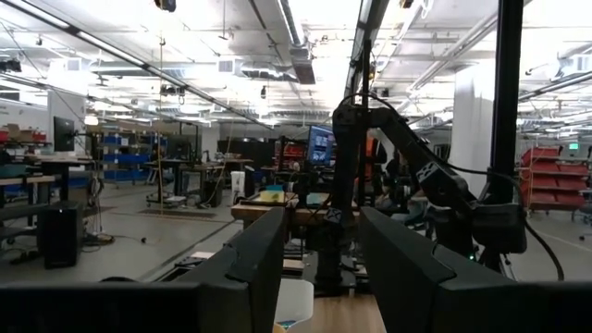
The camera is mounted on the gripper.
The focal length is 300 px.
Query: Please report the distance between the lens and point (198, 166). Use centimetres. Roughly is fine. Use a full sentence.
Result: Point (198, 166) is at a depth of 545 centimetres.
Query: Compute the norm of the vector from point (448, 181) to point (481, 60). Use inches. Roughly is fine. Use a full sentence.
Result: As the crow flies, point (448, 181) to point (481, 60) is 183 inches.
